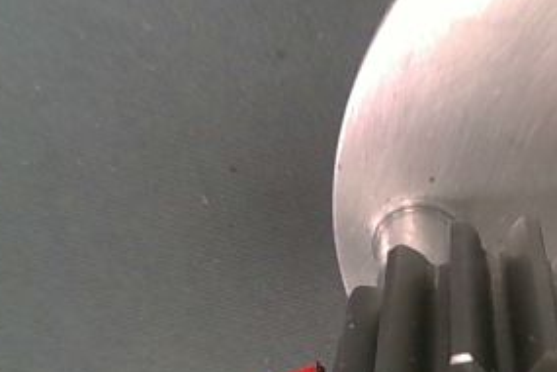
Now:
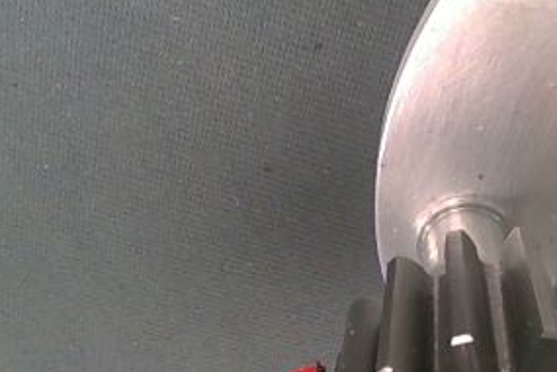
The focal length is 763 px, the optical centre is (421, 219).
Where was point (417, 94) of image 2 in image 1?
[371, 100]
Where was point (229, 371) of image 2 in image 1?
[197, 363]
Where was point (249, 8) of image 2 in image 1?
[215, 18]
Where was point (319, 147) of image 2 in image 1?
[282, 150]
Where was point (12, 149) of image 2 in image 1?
out of view
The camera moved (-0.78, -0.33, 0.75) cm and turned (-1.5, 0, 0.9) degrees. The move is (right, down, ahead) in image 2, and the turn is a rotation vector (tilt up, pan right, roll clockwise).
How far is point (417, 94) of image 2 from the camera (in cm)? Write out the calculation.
Same point in image 1: (371, 100)
Lens distortion: small
Without the rotation = (371, 100) rotated by (1.5, 0, -0.9) degrees = (369, 80)
Shift in x = 369 - 417 = -48 px
Pixels from centre = 369 - 421 = -52 px
Depth = (focal length · move right - pixels from centre · move ahead) / shift = (763 · (-0.78) - (-52) · 0.75) / (-48) = (-595.14 - (-39)) / (-48) = -556.14 / (-48) = 11.6 cm
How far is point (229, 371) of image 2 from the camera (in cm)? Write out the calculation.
Same point in image 1: (197, 363)
Lens distortion: small
Without the rotation = (197, 363) rotated by (1.5, 0, -0.9) degrees = (200, 346)
Shift in x = 200 - 229 = -29 px
Pixels from centre = 200 - 421 = -221 px
Depth = (focal length · move right - pixels from centre · move ahead) / shift = (763 · (-0.78) - (-221) · 0.75) / (-29) = (-595.14 - (-165.75)) / (-29) = -429.39 / (-29) = 14.8 cm
